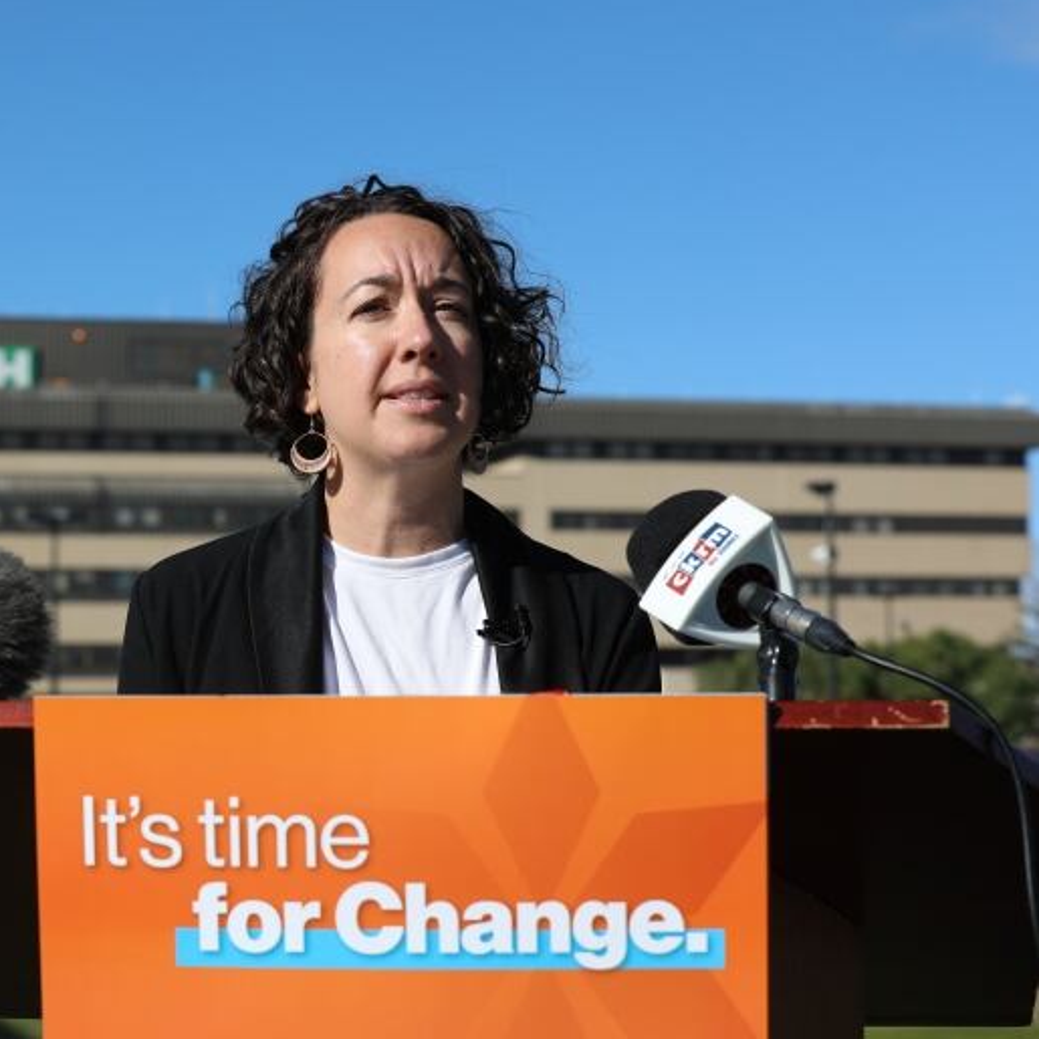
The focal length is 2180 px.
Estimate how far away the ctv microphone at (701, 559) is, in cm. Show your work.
Opposite edges: (629, 569), (791, 569)
Real span parallel to the image plane ≈ 21.0 cm
Span in the image = 791 - 629 = 162 px
Distance = focal length · real span / span in the image = 2180 · 21.0 / 162 = 282.6 cm
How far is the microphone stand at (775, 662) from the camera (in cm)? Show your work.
Opposite edges: (771, 626), (771, 701)
Real span parallel to the image plane ≈ 9.6 cm
Span in the image = 701 - 626 = 75 px
Distance = focal length · real span / span in the image = 2180 · 9.6 / 75 = 279.0 cm
